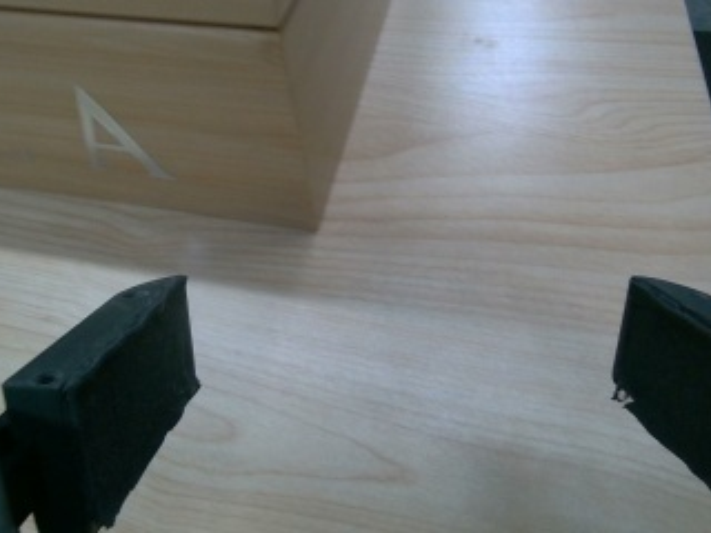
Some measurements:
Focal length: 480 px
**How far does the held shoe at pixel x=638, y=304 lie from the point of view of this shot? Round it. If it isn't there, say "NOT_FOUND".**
NOT_FOUND

**Camera distance of pixel x=245, y=203? A rough figure will do.**
Roughly 168 millimeters from the viewpoint.

**Pixel x=281, y=438 from pixel x=9, y=320, distance? A rough figure will do.**
That's roughly 101 millimeters.

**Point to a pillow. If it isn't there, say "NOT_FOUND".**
NOT_FOUND

**Judging from the image, how far is pixel x=581, y=220 from the box at pixel x=125, y=114? A rough figure will do. If it isn't there, say "NOT_FOUND".**
Roughly 153 millimeters in a straight line.

